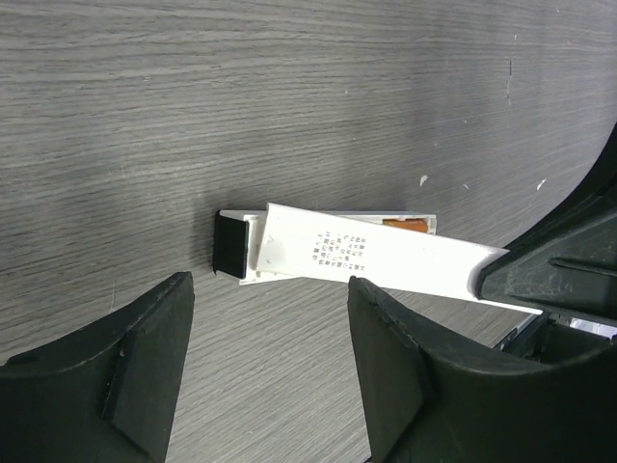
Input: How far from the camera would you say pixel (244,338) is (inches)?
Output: 8.0
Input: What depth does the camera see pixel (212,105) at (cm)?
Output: 17.2
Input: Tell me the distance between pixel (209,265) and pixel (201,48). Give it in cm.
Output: 9.1
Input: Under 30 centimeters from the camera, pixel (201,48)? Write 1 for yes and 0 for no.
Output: 1
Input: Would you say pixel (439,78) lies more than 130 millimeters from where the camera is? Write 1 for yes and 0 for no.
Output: 1
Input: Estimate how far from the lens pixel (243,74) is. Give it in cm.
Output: 18.1
